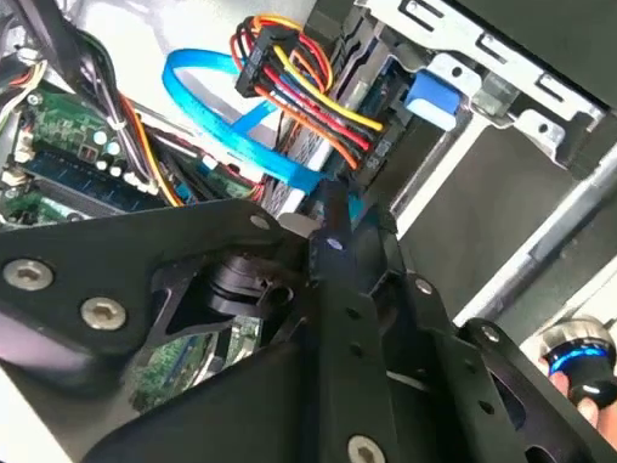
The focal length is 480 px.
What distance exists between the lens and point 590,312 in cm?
40.5

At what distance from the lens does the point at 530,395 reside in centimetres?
10.2

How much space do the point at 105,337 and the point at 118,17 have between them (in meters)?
0.28

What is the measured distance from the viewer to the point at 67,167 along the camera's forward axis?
304 mm

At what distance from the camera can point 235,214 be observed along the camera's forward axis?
109 mm

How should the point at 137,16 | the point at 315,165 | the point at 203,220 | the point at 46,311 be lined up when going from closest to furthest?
1. the point at 46,311
2. the point at 203,220
3. the point at 315,165
4. the point at 137,16

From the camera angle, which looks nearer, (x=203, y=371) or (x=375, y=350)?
(x=375, y=350)

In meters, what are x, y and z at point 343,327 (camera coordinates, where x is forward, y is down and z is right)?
(0.084, 0.017, 0.006)

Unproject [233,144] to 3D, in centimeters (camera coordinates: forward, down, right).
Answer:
(16.3, -2.9, -2.5)

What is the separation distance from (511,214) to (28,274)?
7.65 inches

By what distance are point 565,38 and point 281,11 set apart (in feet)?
0.64

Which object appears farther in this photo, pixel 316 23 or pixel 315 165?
pixel 315 165

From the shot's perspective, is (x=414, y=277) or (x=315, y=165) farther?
(x=315, y=165)

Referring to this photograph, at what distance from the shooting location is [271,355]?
0.263 feet

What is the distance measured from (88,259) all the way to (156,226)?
1.7 centimetres

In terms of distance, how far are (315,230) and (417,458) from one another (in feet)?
0.20

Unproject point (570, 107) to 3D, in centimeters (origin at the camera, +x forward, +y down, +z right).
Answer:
(14.2, -3.7, 7.8)

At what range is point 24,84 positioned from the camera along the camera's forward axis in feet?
0.89

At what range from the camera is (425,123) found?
0.527ft

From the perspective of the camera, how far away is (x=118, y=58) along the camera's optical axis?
0.30 meters

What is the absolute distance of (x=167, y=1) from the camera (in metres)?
0.28

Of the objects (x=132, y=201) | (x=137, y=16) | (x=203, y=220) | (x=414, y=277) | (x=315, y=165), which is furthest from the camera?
(x=132, y=201)
